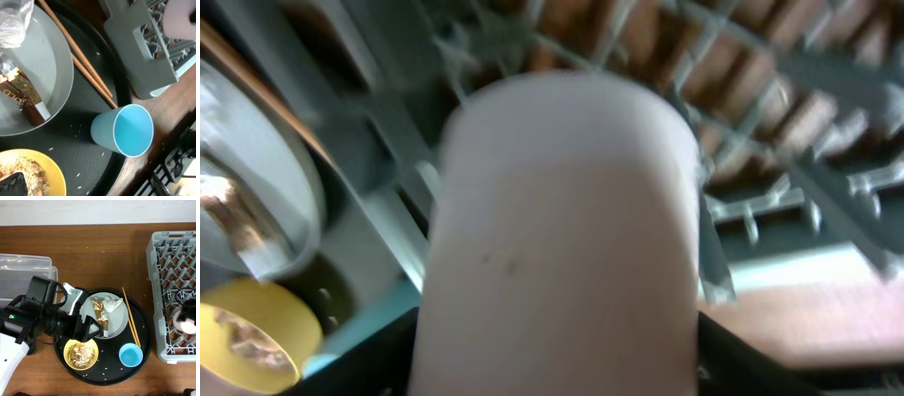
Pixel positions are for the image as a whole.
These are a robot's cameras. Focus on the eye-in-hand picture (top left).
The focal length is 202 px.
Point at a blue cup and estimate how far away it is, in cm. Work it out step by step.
Position in the image: (128, 130)
Edge pixels: (95, 142), (152, 124)
Span in the image = √((152 - 95)² + (142 - 124)²) = 60 px
Physical span ≈ 10.0 cm
Depth = focal length × physical span / span in the image = 202 × 10.0 / 60 = 33.7 cm
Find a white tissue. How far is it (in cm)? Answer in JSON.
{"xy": [2, 15], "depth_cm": 24.6}
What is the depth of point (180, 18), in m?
0.302
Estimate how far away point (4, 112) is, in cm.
26.7
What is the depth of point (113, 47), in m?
0.376
